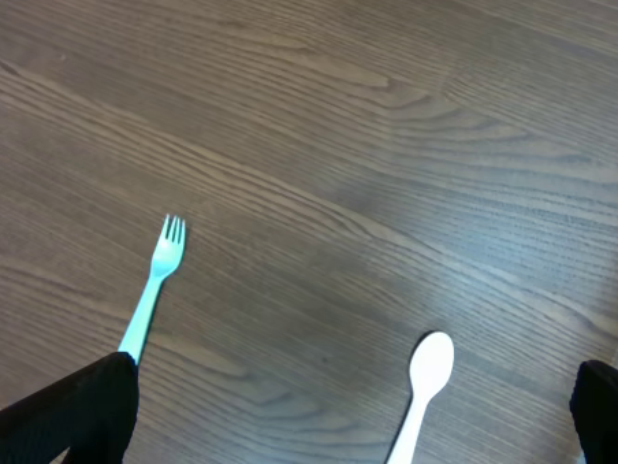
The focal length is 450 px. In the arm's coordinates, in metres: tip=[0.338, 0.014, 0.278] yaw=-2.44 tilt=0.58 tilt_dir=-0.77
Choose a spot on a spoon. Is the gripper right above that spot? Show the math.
Spoon: pixel (432, 360)
Where the gripper would land: (379, 299)
Offset right in the picture ≈ 0.044 m
Offset up in the picture ≈ -0.049 m
Picture right, in the arm's axes = (cos(yaw), sin(yaw)) = (cos(-2.44), sin(-2.44)) = (-0.764, -0.645)
Picture up, in the arm's axes = (-sin(yaw), cos(yaw)) = (0.645, -0.764)
Move = offset right × picture right + offset up × picture up = 0.044 × (-0.764, -0.645) + (-0.049) × (0.645, -0.764) = (-0.065, 0.009) m
New position = tip + move = (0.338, 0.014) + (-0.065, 0.009) = (0.273, 0.023) m
Distance to move = √((-0.065)² + 0.009²) = 0.066 m
Lined up (within 0.02 m)? 0.066 ≥ 0.02, so no
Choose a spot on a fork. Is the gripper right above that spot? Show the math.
Fork: pixel (171, 240)
Where the gripper would land: (379, 299)
Offset right in the picture ≈ -0.183 m
Offset up in the picture ≈ 0.049 m
Picture right, in the arm's axes = (cos(yaw), sin(yaw)) = (cos(-2.44), sin(-2.44)) = (-0.764, -0.645)
Picture up, in the arm's axes = (-sin(yaw), cos(yaw)) = (0.645, -0.764)
Move = offset right × picture right + offset up × picture up = -0.183 × (-0.764, -0.645) + 0.049 × (0.645, -0.764) = (0.171, 0.081) m
New position = tip + move = (0.338, 0.014) + (0.171, 0.081) = (0.509, 0.095) m
Distance to move = √(0.171² + 0.081²) = 0.189 m
Lined up (within 0.02 m)? 0.189 ≥ 0.02, so no
